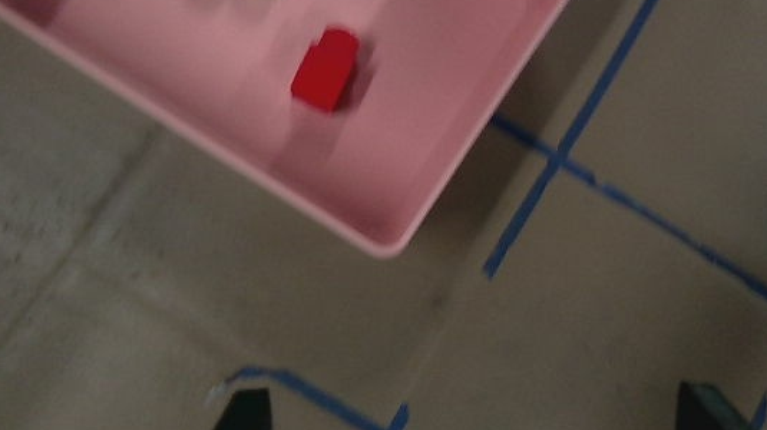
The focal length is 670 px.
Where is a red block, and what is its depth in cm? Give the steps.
Pixel: (327, 65)
Edges: (311, 103), (343, 30)
Size in the image = √((343 − 311)² + (103 − 30)²) = 80 px
Actual size ≈ 5.6 cm
Distance = focal length × actual size ÷ size in the image = 670 × 5.6 ÷ 80 = 46.9 cm
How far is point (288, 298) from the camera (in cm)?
46.1
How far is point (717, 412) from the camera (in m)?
0.129
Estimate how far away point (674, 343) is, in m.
0.496
